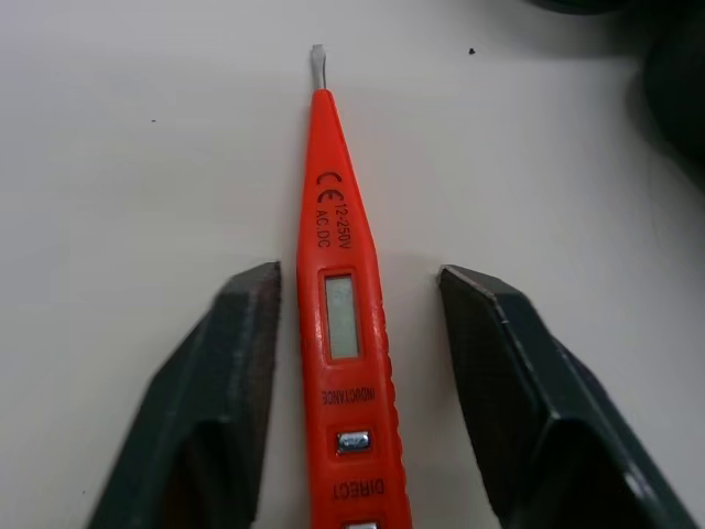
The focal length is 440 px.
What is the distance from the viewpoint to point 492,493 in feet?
0.26

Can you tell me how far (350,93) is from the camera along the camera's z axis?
4.50 inches

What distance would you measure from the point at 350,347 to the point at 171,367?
0.03m

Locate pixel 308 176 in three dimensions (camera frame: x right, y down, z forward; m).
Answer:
(-0.010, -0.020, 0.101)

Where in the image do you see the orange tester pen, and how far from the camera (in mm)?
[343,320], 89 mm

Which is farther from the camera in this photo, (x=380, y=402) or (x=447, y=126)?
(x=447, y=126)

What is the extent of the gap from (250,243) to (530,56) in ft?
0.29

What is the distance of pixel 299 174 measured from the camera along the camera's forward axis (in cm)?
10.7

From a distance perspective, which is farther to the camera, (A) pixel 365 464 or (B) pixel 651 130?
(B) pixel 651 130

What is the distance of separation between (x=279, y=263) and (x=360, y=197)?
2.4 cm

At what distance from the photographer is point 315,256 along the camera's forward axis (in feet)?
0.31

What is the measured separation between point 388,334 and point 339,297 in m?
0.01

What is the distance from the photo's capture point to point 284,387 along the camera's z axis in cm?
9.3

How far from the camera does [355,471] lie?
79mm

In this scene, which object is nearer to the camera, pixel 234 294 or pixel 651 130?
pixel 234 294

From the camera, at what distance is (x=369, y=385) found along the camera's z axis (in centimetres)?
8.4

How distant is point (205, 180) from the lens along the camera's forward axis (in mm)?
107

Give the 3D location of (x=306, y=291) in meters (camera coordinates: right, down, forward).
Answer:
(-0.010, 0.006, 0.091)
